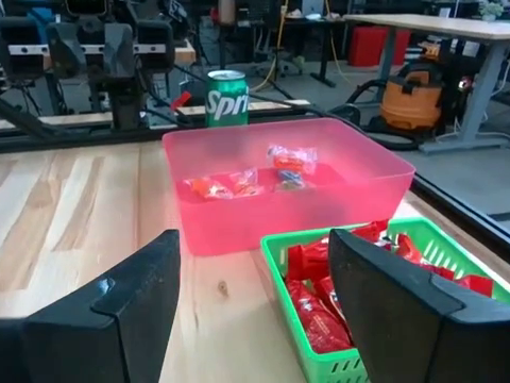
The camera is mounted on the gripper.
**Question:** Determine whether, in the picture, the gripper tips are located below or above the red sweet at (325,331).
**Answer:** above

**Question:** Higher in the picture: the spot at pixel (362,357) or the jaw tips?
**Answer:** the jaw tips

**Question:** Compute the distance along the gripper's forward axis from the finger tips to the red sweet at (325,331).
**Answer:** ~0.091 metres

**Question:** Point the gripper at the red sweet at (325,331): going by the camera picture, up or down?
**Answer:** down

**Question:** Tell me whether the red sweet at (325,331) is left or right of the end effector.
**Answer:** right

